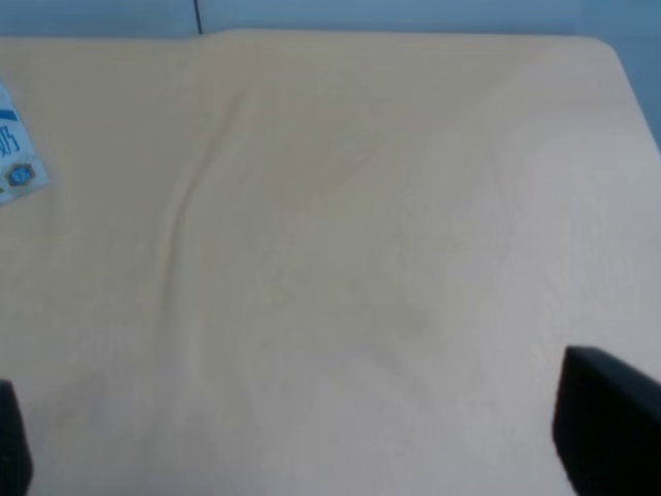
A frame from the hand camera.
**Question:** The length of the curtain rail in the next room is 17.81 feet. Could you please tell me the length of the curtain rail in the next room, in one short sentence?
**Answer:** The curtain rail in the next room is 17.81 feet long.

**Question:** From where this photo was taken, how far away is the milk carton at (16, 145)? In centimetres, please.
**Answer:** Roughly 47.2 cm.

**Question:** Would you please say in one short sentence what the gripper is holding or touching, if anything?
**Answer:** The gripper does not appear to be holding or touching anything.

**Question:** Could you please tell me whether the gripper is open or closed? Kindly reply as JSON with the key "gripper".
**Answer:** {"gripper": "open"}

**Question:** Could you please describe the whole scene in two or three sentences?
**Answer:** A pale beige surface with faint creases or streaks fills most of the view, with a blue area beyond its far edge. Part of a white and blue package with printed writing shows at the left edge. Dark gripper fingers are visible in the two lower corners.

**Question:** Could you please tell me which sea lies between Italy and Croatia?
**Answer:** The Adriatic Sea

